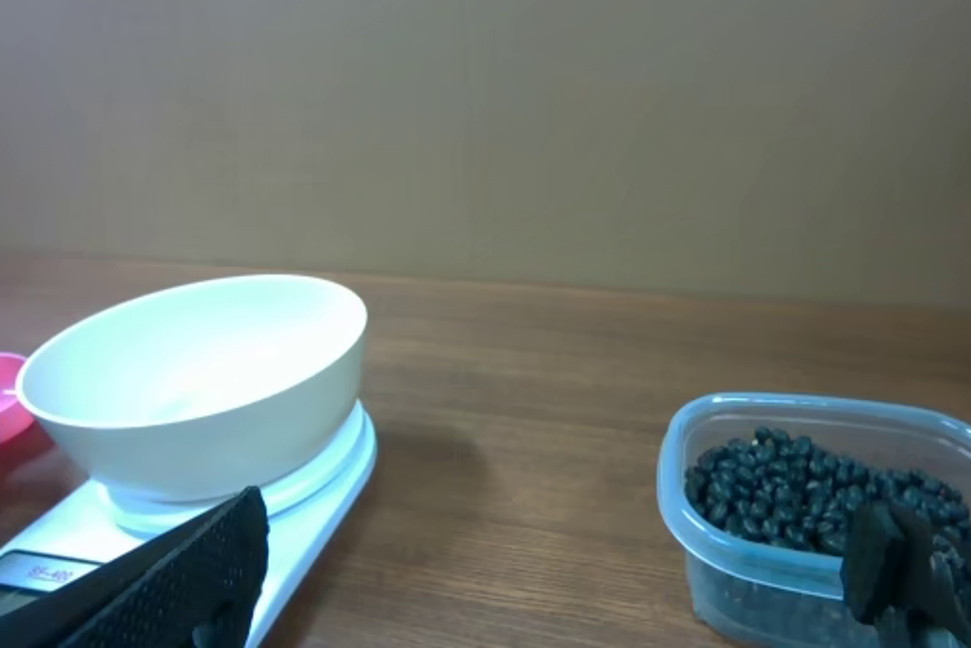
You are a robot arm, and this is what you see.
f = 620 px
**Compared with the jaws, is the white scale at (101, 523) on the left or the right?**
Left.

**Compared with the jaws, is the white bowl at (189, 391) on the left or the right?**
Left.

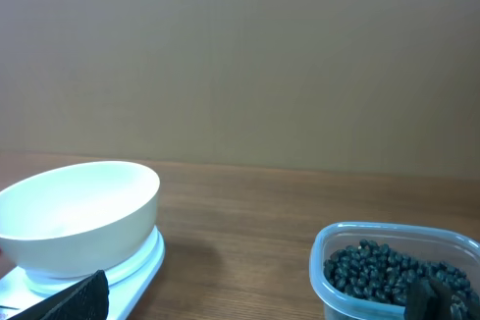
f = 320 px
**Compared with the jaws, is the white scale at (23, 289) on the left or the right?**
Left.

**Compared with the jaws, is the white bowl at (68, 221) on the left or the right?**
Left.

